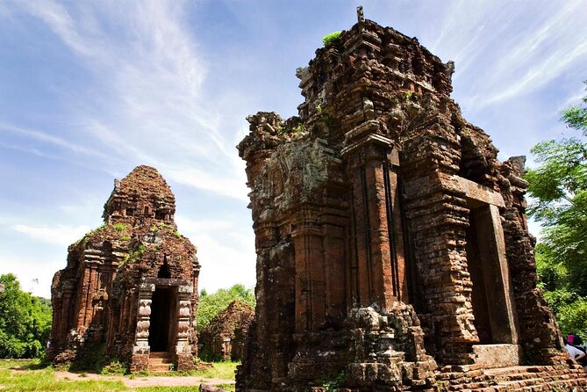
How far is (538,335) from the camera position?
8.58 m

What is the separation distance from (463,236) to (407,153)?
1835mm

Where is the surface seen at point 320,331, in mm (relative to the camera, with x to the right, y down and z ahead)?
(497, 2475, 8289)

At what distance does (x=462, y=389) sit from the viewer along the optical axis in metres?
6.55

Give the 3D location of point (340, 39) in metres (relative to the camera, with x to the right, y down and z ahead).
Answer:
(1.15, -3.78, 11.03)

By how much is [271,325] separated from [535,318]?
511 cm

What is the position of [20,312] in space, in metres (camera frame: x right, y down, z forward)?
(-23.20, 9.88, 38.59)

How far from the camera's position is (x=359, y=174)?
833cm

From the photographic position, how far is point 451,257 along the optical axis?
7.73 metres

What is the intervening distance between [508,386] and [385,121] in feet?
16.2

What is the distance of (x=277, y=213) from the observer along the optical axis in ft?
32.6

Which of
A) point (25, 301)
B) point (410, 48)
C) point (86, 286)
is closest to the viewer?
point (410, 48)

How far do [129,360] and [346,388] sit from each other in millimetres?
14309

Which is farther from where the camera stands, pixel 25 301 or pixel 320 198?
pixel 25 301

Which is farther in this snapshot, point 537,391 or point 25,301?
point 25,301

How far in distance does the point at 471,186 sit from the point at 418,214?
4.72ft

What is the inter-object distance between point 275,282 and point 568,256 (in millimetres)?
13554

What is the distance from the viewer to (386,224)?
780 centimetres

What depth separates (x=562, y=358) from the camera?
8406mm

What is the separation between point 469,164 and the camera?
9.55m

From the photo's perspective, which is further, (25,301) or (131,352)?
(25,301)

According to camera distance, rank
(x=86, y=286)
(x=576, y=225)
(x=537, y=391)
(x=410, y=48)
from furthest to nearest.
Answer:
(x=86, y=286)
(x=576, y=225)
(x=410, y=48)
(x=537, y=391)

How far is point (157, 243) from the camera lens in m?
21.0
